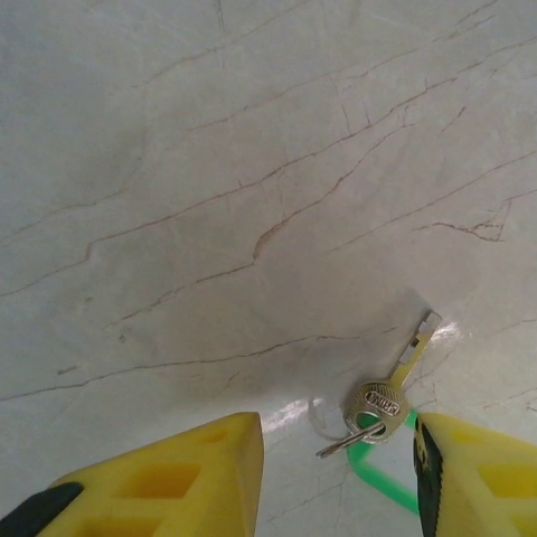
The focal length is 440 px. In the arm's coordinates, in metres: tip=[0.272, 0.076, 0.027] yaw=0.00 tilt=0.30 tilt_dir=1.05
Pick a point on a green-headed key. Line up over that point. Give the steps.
Green-headed key: pixel (384, 399)
Going straight down, the gripper lands at: (328, 399)
Error right in the picture ≈ 0.013 m
Error up in the picture ≈ 0.001 m
Picture right, in the arm's axes = (cos(yaw), sin(yaw)) = (cos(0.00), sin(0.00)) = (1.000, 0.000)
Picture up, in the arm's axes = (-sin(yaw), cos(yaw)) = (0.000, 1.000)
Move = error right · picture right + error up · picture up = 0.013 · (1.000, 0.000) + 0.001 · (0.000, 1.000) = (0.013, 0.001) m
New position = tip + move = (0.272, 0.076) + (0.013, 0.001) = (0.285, 0.077) m
Length of the move = √(0.013² + 0.001²) = 0.013 m
Lined up before moving (within 0.02 m)? 0.013 < 0.02, so yes
